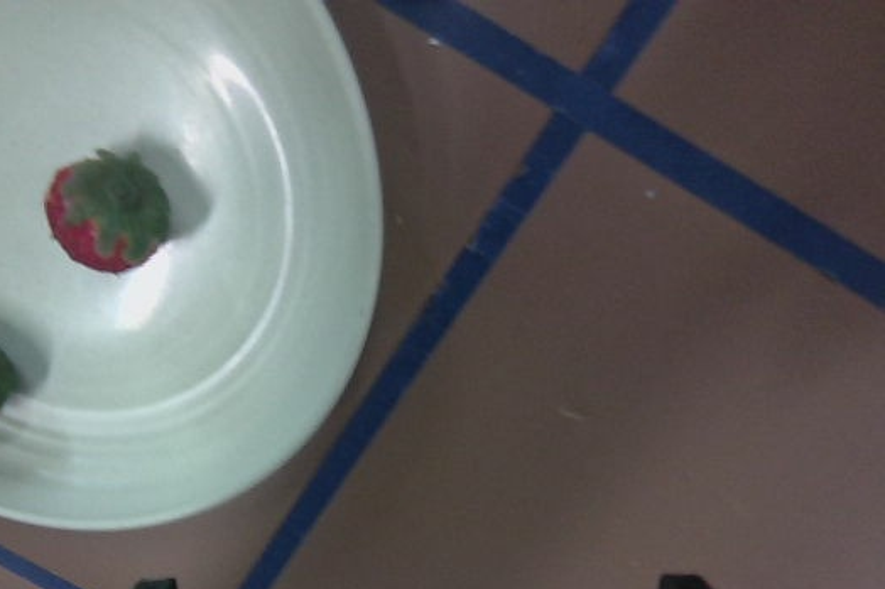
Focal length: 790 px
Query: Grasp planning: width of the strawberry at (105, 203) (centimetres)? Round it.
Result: About 3 cm
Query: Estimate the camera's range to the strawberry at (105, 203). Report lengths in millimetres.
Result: About 205 mm
